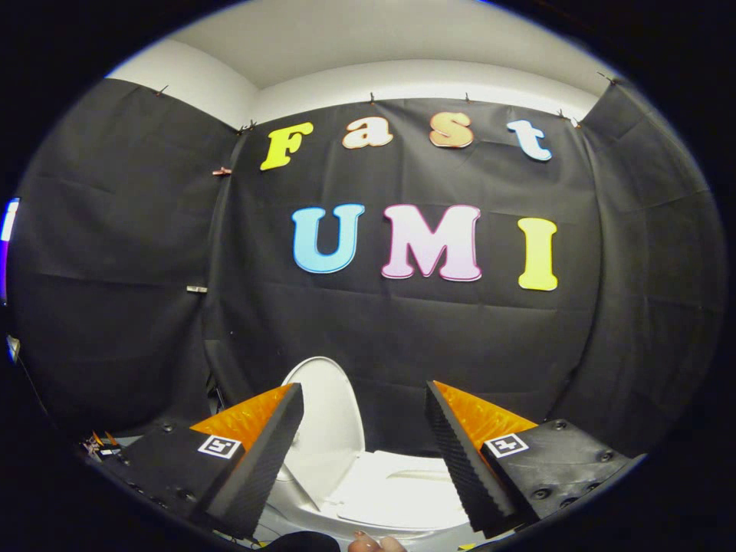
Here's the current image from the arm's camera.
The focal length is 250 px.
Of the spot at pixel x=314, y=298 and the spot at pixel x=417, y=370, the lower depth value goes to the spot at pixel x=417, y=370.
The estimated depth of the spot at pixel x=565, y=261 from the camera is 734 millimetres.
The camera's distance to the spot at pixel x=372, y=429 is greater than its distance to the spot at pixel x=564, y=330 by 147 millimetres.
The direct distance between the spot at pixel x=417, y=370 and the spot at pixel x=565, y=261 works out to 732 millimetres.
From the viewpoint of this photo, the spot at pixel x=531, y=397 is 705 millimetres away.
In this image, the depth of the spot at pixel x=390, y=180 is roughly 962 millimetres.
